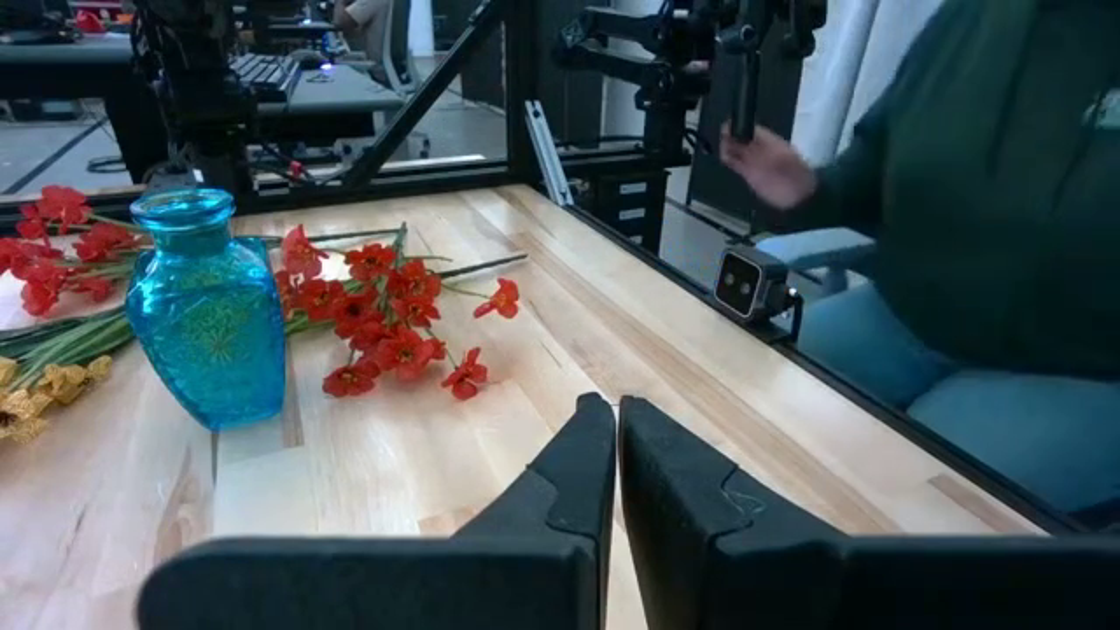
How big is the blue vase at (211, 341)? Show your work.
Physical span ≈ 13.0 cm
Edges: (174, 191), (232, 424)
Span in pixels = √((232 - 174)² + (424 - 191)²) = 240 px
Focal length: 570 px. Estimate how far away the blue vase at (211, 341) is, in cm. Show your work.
Distance from the camera = focal length · physical span / span in pixels = 570 · 13.0 / 240 = 30.9 cm
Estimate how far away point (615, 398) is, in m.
0.362
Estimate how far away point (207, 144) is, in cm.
59.2
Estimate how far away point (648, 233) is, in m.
0.906
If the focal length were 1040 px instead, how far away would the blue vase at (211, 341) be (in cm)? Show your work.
Distance from the camera = focal length · physical span / span in pixels = 1040 · 13.0 / 240 = 56.3 cm
